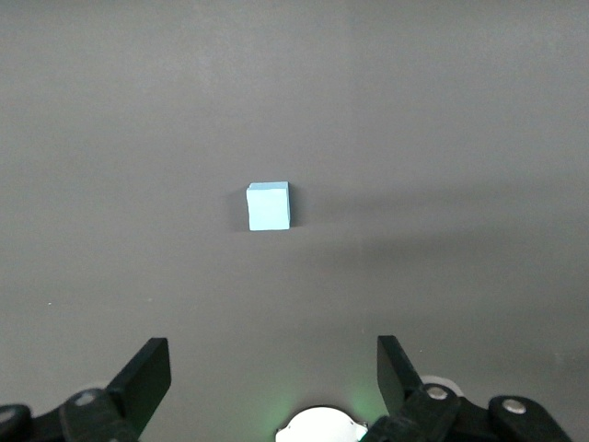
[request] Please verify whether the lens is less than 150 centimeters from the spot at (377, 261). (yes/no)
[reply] Yes.
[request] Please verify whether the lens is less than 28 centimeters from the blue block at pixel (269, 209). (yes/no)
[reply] No.
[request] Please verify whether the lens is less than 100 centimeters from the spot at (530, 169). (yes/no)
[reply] Yes.
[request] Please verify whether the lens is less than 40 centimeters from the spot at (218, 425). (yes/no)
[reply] No.
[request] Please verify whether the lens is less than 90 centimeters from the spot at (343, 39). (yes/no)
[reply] Yes.
